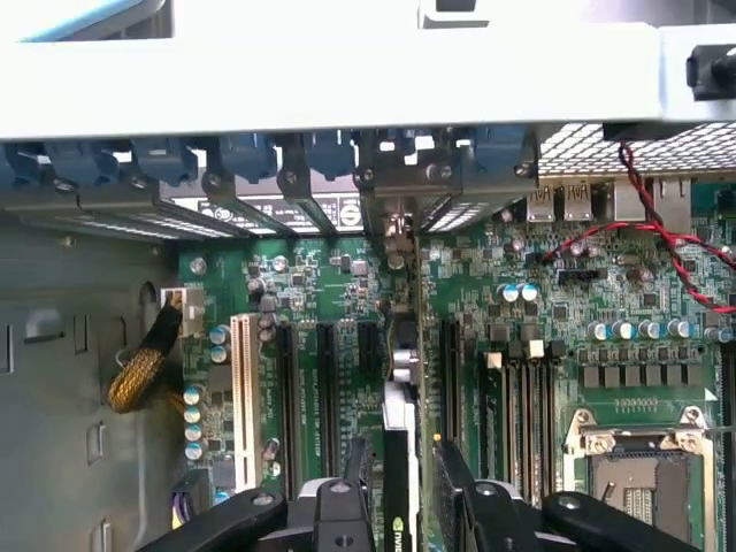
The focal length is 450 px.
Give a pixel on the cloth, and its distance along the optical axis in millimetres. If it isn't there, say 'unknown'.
unknown

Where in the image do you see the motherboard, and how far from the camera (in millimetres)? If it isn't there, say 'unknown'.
(518, 334), 228 millimetres

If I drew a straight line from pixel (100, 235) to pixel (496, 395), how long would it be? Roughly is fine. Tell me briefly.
Close to 191 millimetres.

